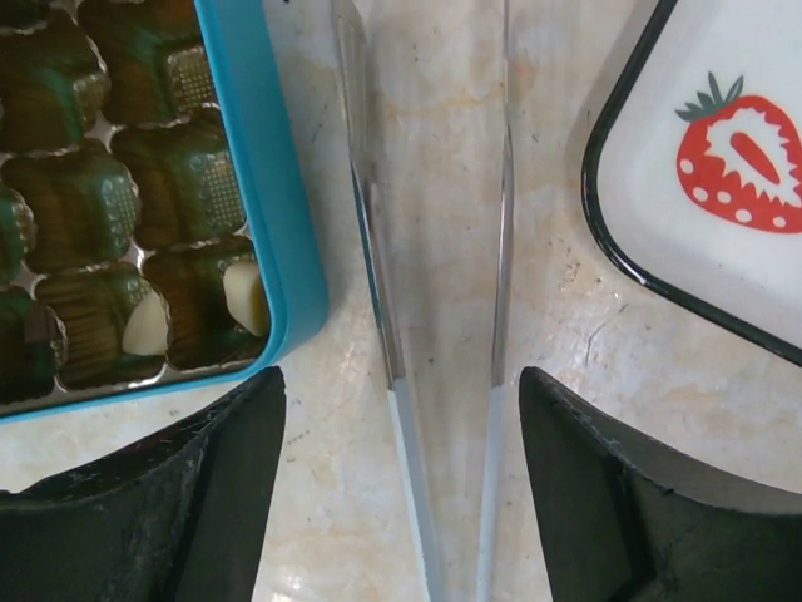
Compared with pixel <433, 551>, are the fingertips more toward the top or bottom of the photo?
top
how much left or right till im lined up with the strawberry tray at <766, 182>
right by 0.140 meters
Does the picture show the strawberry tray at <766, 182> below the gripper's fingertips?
no
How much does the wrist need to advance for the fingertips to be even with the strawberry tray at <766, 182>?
approx. 0.091 meters
